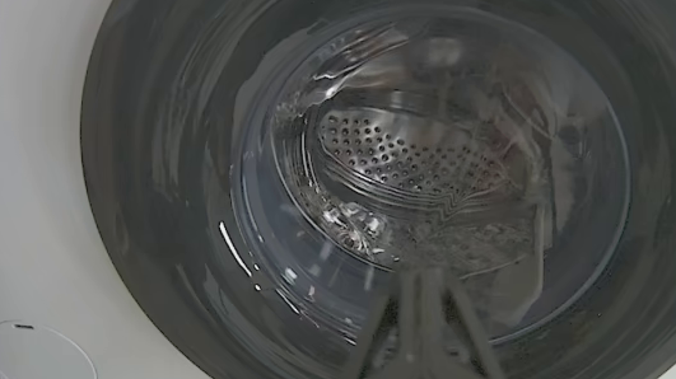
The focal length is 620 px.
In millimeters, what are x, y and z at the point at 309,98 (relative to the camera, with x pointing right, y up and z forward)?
(-19, 70, 509)

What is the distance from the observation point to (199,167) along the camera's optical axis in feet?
1.648

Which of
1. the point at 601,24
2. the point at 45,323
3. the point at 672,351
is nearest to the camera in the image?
the point at 601,24

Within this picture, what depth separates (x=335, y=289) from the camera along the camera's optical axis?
58.9 cm

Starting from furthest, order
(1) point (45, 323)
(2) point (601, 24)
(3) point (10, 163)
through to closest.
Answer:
(1) point (45, 323), (3) point (10, 163), (2) point (601, 24)

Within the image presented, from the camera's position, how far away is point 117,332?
63.3 cm

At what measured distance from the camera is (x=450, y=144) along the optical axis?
52.2 centimetres

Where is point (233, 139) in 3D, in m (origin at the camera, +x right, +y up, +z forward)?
(-0.076, 0.037, 0.501)

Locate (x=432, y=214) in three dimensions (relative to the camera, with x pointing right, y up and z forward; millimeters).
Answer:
(85, -22, 557)

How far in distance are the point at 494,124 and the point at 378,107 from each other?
0.094 meters

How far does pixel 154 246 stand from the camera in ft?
1.736

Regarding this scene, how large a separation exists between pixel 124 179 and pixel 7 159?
4.68 inches

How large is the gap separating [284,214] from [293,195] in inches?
0.74

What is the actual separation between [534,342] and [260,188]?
0.899 feet

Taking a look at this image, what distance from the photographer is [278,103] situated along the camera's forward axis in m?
0.501

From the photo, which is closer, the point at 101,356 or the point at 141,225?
the point at 141,225

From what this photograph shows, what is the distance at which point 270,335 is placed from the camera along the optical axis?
575mm

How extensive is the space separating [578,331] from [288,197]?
27.6cm

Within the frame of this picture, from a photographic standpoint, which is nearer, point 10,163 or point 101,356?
point 10,163

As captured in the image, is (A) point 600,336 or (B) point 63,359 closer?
(A) point 600,336

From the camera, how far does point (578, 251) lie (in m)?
0.503

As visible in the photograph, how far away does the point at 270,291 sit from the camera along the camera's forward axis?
22.51 inches

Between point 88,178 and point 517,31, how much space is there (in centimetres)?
33.2
